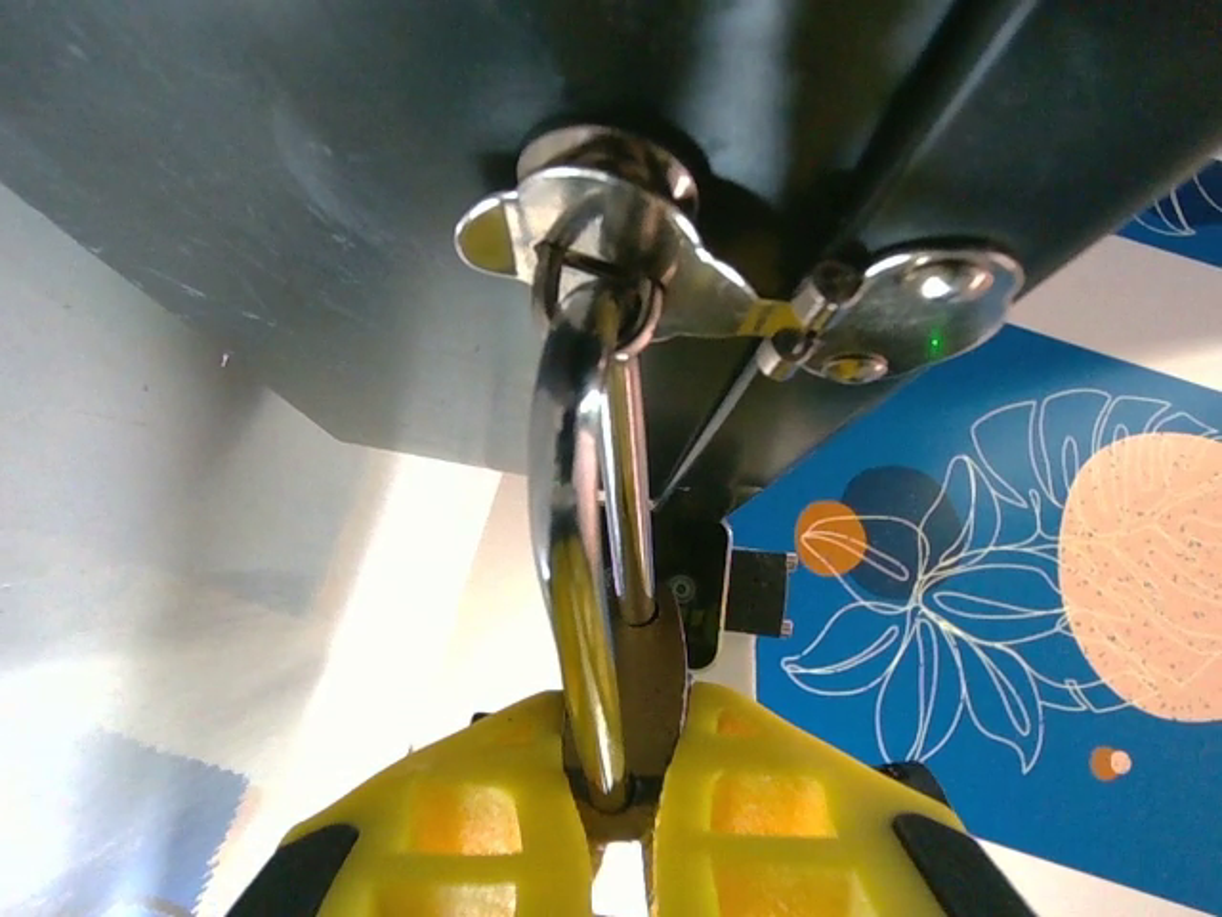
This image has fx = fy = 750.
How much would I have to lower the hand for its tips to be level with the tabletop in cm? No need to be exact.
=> 9 centimeters.
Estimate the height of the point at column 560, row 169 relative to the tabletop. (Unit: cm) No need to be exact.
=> 7 centimeters.
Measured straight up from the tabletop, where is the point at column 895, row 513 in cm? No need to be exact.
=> 31 centimeters.
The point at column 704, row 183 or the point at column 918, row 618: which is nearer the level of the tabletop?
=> The point at column 704, row 183.
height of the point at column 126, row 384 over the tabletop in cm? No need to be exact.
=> 0 centimeters.
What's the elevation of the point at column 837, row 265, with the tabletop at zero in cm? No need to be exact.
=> 9 centimeters.
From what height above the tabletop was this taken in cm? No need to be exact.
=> 8 centimeters.
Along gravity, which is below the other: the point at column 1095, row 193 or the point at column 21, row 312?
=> The point at column 21, row 312.
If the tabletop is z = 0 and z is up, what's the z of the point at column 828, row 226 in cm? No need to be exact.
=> 9 centimeters.
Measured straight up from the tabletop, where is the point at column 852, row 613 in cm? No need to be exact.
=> 29 centimeters.
